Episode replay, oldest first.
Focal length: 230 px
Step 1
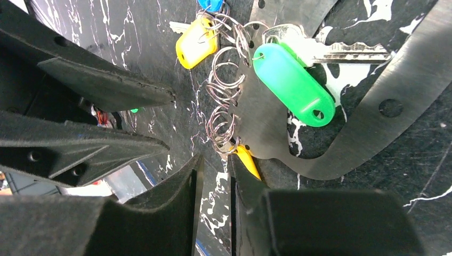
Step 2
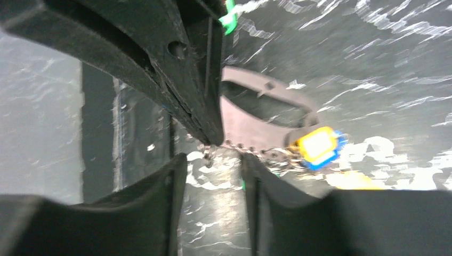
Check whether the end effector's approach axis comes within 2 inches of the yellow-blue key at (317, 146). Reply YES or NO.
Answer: NO
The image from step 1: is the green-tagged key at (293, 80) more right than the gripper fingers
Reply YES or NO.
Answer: YES
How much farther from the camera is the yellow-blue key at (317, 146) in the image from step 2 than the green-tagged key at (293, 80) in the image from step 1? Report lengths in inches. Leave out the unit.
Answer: 3.4
